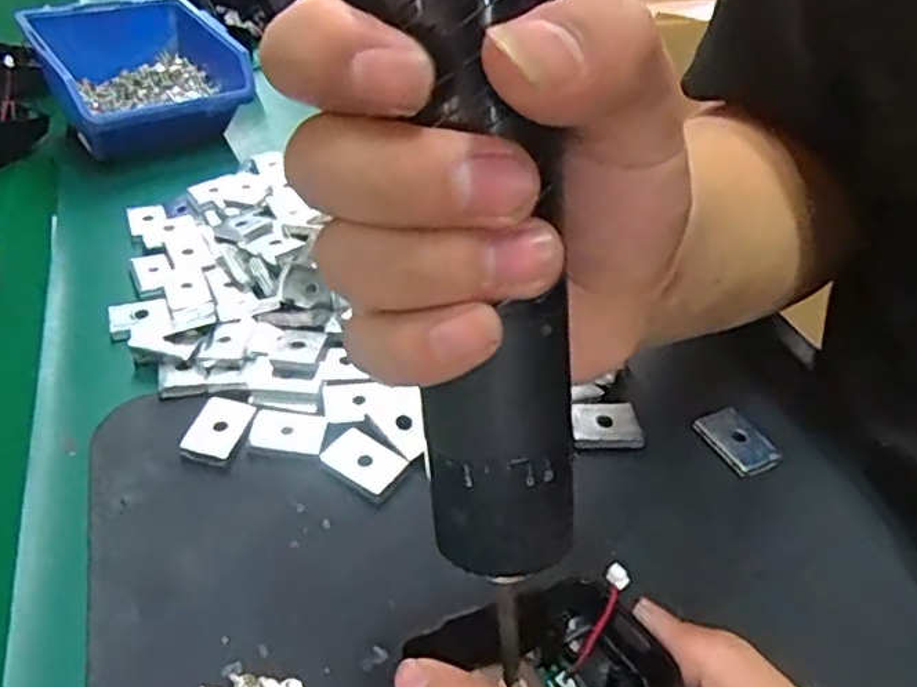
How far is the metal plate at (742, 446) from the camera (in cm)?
30.4
